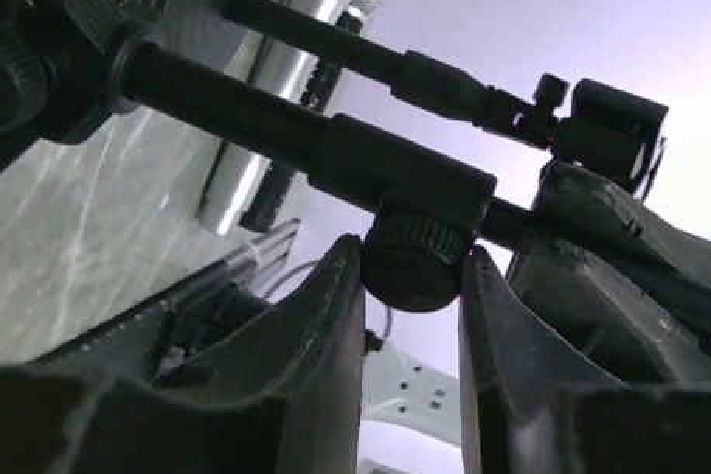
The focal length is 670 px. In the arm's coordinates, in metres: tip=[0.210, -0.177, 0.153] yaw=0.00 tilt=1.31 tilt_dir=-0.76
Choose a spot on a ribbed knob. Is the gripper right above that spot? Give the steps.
Ribbed knob: at (415, 254)
Going straight down, the gripper lands at: (418, 250)
Gap right in the picture ≈ 0.002 m
Gap up in the picture ≈ 0.018 m
Picture right, in the arm's axes = (cos(yaw), sin(yaw)) = (cos(0.00), sin(0.00)) = (1.000, 0.000)
Picture up, in the arm's axes = (-sin(yaw), cos(yaw)) = (0.000, 1.000)
Move = gap right * picture right + gap up * picture up = 0.002 * (1.000, 0.000) + 0.018 * (0.000, 1.000) = (0.002, 0.018) m
Target = tip + move = (0.210, -0.177) + (0.002, 0.018) = (0.212, -0.159) m
Length of the move = sqrt(0.002^2 + 0.018^2) = 0.018 m
Lined up (within 0.02 m)? 0.018 < 0.02, so yes
